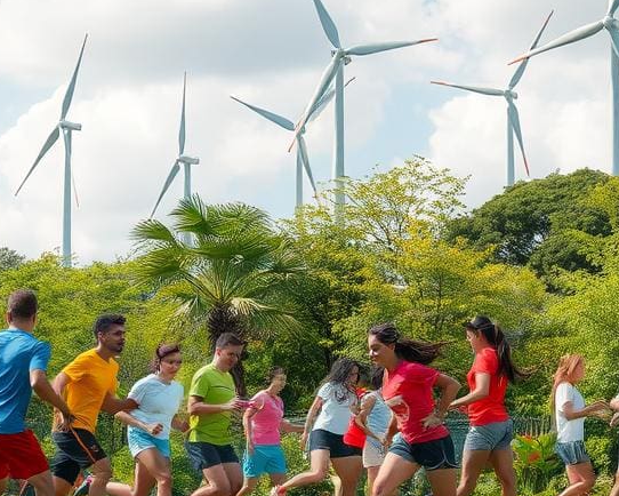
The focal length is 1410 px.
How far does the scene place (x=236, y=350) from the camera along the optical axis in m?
12.0

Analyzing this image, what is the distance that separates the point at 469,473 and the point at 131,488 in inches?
121

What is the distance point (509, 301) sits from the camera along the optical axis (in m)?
32.1

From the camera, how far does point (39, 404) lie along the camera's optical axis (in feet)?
93.5

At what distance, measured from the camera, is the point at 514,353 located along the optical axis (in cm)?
3019

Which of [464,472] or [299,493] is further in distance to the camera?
[299,493]

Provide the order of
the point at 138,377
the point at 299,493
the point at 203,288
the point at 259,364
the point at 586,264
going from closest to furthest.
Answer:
the point at 299,493 < the point at 203,288 < the point at 259,364 < the point at 138,377 < the point at 586,264

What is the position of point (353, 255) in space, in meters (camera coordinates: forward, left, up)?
(33.01, -1.02, -0.17)

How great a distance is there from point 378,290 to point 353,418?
54.1ft

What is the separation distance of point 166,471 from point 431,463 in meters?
3.88

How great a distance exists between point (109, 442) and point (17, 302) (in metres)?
19.0

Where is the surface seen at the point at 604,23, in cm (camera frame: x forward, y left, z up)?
(4826, -1002, 764)

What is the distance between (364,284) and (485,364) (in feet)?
67.1

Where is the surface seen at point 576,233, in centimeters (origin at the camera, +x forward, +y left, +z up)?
(3100, -578, 32)

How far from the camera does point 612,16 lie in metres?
48.5

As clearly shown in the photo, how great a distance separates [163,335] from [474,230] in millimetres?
32720

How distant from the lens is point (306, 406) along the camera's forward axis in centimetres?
3044

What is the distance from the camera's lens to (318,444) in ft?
46.7

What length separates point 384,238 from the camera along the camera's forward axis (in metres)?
34.8

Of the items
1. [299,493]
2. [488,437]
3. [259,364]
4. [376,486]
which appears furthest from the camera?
[259,364]

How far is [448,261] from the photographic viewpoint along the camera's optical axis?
31.2 m

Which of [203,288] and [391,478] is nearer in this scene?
[391,478]

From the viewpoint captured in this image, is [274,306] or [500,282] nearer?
[274,306]
